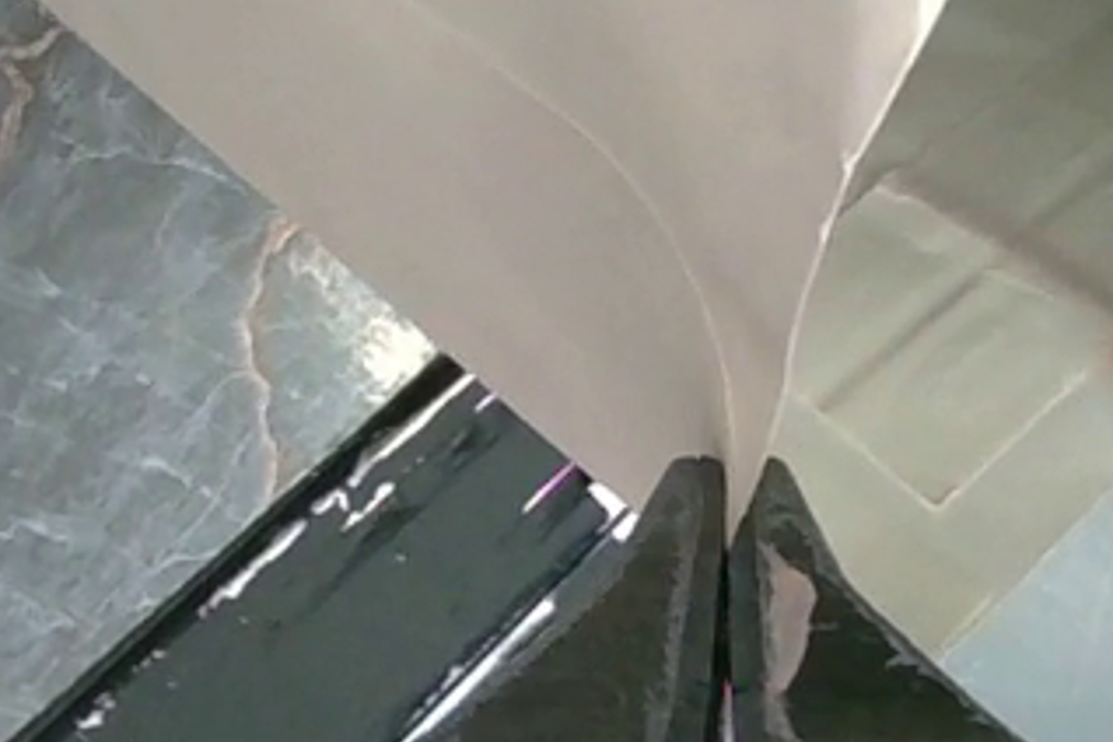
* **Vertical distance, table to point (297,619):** 0.0 cm
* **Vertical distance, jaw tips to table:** 21.8 cm
